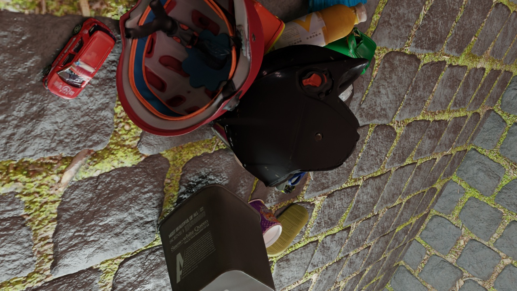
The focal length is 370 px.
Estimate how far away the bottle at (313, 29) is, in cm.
72.5
